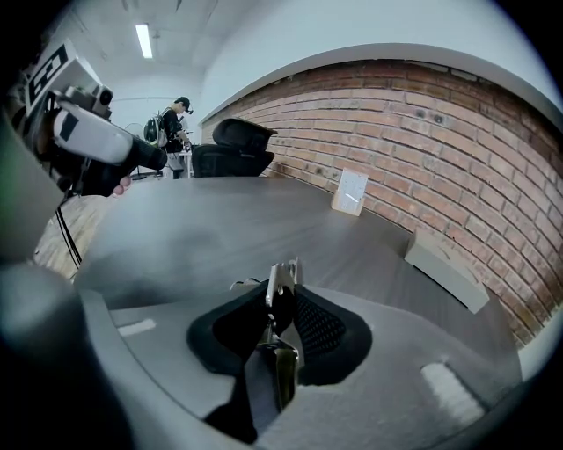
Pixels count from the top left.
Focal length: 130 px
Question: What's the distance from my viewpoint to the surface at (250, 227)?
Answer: 25.4 centimeters.

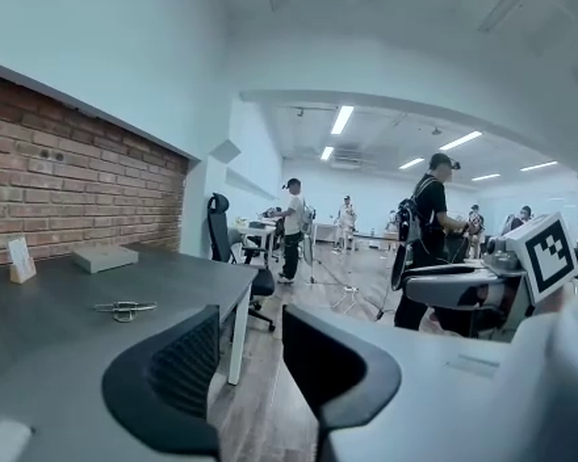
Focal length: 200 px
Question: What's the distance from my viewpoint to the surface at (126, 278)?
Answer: 56.4 centimeters.

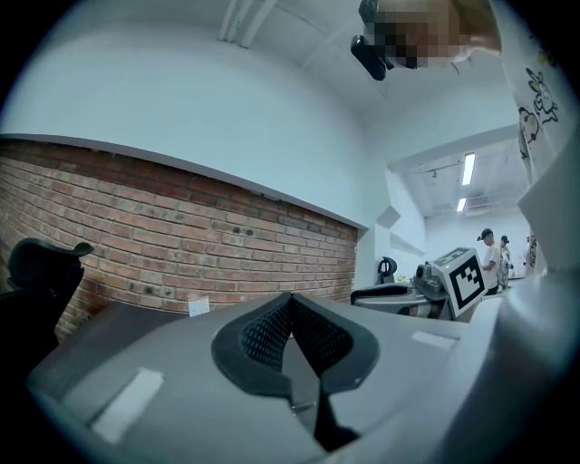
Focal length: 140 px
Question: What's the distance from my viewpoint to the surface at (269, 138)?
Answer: 68.2 centimeters.

